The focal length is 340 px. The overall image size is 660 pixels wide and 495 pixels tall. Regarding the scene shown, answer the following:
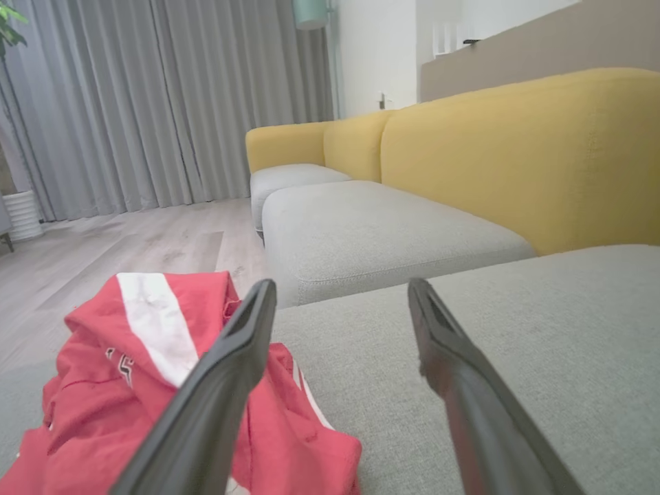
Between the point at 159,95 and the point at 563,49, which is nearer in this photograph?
the point at 563,49

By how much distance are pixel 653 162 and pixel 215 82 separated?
11.183ft

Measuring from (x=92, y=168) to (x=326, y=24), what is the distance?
8.209 feet

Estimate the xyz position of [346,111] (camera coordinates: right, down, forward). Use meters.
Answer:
(0.148, -1.223, 3.081)

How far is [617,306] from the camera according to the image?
1.147 feet

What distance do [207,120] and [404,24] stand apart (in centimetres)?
215.8

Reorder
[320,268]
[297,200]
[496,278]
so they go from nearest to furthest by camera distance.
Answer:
[496,278]
[320,268]
[297,200]

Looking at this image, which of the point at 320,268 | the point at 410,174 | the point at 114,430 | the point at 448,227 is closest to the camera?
the point at 114,430

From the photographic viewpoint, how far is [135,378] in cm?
20.0

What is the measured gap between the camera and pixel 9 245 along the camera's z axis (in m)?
2.273

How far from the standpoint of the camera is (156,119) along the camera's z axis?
126.31 inches

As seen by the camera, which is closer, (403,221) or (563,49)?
(403,221)

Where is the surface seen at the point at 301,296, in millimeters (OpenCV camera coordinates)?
(-53, 93, 627)

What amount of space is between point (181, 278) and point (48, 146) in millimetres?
3768

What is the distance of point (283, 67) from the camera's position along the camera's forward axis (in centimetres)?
333.7

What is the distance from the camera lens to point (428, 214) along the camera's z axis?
0.874 meters

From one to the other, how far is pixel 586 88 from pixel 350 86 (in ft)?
8.109

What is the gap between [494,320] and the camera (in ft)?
1.143

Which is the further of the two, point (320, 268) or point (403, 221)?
point (403, 221)

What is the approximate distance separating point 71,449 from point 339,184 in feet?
4.525

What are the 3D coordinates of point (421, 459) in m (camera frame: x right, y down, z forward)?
(0.060, 0.138, 0.209)

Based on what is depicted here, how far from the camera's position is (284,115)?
136.32 inches

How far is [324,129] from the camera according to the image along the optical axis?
8.881ft
